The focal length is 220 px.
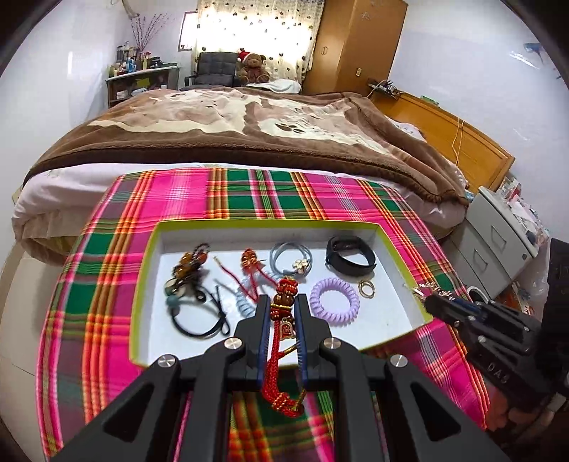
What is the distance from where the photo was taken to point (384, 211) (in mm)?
362

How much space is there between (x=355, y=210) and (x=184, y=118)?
2.496 feet

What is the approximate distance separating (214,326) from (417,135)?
1.565m

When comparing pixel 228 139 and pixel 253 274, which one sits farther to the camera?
pixel 228 139

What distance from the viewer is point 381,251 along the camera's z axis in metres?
0.272

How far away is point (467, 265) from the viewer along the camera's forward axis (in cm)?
72.0

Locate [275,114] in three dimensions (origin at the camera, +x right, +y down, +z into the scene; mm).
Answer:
(-30, -645, 948)

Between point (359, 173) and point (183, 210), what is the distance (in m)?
0.459

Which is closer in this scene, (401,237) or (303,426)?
(303,426)

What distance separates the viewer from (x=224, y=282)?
8.22 inches

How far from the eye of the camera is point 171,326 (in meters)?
0.166

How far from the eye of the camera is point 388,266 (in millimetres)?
258

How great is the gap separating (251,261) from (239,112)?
3.035ft

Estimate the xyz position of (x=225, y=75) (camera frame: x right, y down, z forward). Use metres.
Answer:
(-0.575, -1.762, 1.714)

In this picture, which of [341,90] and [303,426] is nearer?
[303,426]

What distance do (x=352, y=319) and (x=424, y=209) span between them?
65.2 cm

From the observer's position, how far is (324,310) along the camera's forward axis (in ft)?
0.654

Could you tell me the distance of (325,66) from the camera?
158.4 centimetres

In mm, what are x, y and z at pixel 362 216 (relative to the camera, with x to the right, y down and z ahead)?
(134, -46, 342)

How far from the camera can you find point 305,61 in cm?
180.9

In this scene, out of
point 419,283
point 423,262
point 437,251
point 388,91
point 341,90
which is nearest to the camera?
point 419,283

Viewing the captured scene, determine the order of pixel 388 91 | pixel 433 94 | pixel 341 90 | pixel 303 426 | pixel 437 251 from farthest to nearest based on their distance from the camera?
pixel 341 90
pixel 388 91
pixel 433 94
pixel 437 251
pixel 303 426

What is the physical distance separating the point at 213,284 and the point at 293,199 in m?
0.186
